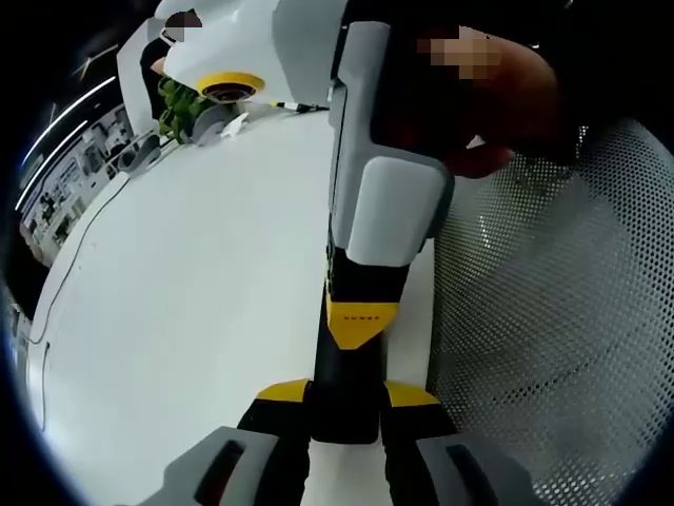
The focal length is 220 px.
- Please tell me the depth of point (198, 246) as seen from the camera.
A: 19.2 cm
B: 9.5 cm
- A
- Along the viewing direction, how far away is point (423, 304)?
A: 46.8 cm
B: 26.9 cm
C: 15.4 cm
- C
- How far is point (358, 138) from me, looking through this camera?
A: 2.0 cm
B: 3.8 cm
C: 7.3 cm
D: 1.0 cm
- B
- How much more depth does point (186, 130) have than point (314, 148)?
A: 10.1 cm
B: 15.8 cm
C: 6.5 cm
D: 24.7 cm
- C
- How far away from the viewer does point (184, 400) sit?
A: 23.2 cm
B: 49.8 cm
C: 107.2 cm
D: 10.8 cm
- D
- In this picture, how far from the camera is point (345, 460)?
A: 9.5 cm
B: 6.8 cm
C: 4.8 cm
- A
